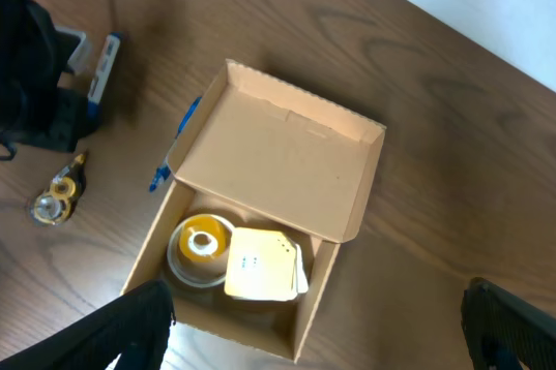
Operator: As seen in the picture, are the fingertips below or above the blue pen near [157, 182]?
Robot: The fingertips appear below the blue pen near [157, 182] in the picture.
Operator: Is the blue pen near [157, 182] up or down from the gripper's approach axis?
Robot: To aim directly at the blue pen near [157, 182], the end effector must shift, in its own frame, down.
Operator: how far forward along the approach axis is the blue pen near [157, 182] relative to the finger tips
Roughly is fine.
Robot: It's 13 inches.
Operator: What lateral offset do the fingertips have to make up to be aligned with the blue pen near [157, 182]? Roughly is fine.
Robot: Roughly 8 inches to the left for the blue pen near [157, 182].
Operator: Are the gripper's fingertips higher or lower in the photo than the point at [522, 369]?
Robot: In the photo, the gripper's fingertips appear higher than the point at [522, 369].
